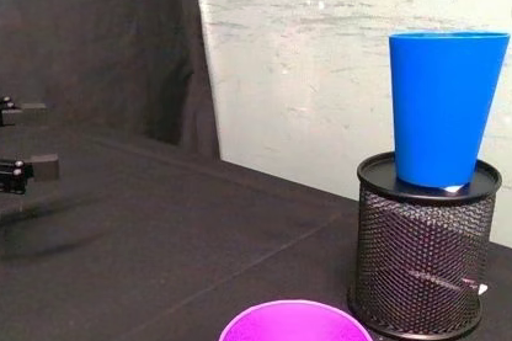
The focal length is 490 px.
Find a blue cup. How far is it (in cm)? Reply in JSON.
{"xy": [446, 73], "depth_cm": 24.7}
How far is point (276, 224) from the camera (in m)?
0.466
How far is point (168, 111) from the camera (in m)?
1.018
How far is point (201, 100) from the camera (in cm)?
106.9
